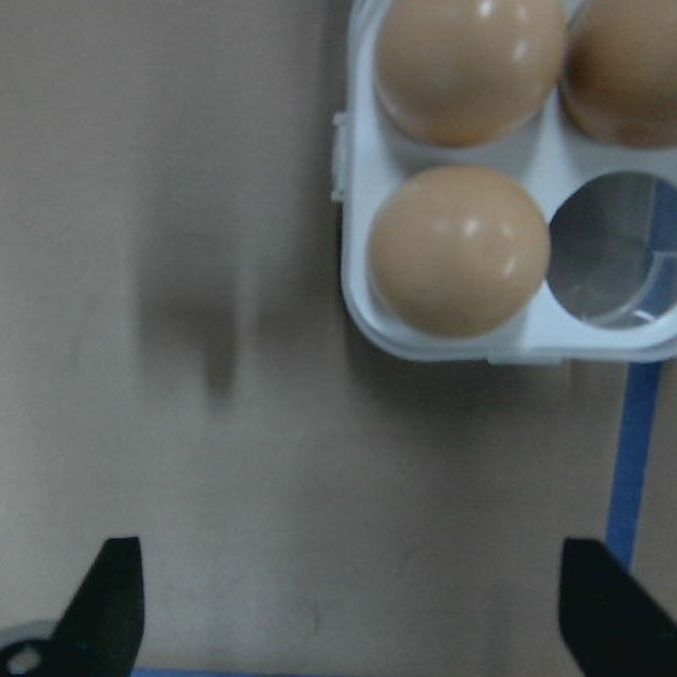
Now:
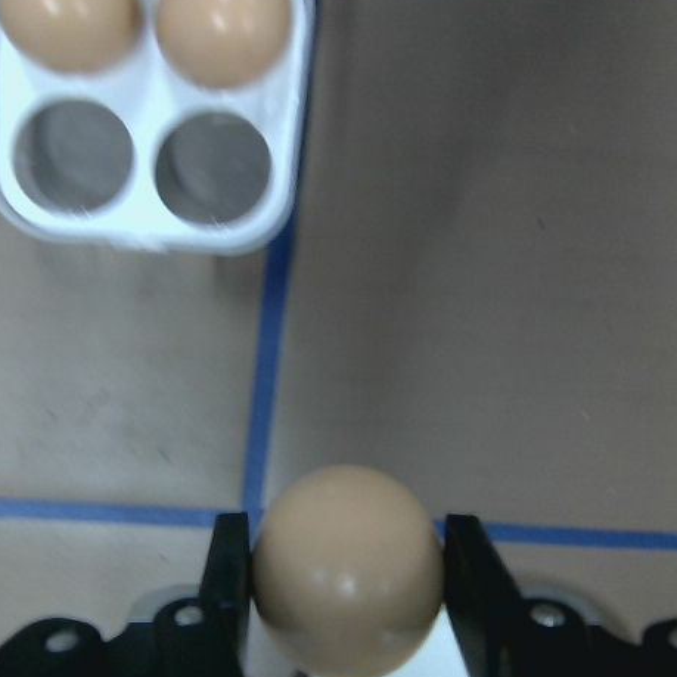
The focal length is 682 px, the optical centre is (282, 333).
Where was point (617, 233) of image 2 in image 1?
out of view
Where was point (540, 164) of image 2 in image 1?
out of view
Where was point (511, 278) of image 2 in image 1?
out of view
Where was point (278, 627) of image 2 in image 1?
moved
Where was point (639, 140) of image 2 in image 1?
out of view
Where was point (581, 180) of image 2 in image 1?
out of view
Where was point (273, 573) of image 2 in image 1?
moved
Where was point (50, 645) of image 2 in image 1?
on the gripper
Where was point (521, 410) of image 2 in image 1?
out of view
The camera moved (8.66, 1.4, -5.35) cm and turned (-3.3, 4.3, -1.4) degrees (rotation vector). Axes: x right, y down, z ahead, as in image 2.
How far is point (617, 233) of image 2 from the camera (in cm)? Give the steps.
In image 1: out of view, so can't triangulate
Depth ≈ 28.0 cm
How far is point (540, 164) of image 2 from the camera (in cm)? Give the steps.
In image 1: out of view, so can't triangulate
Depth ≈ 27.0 cm
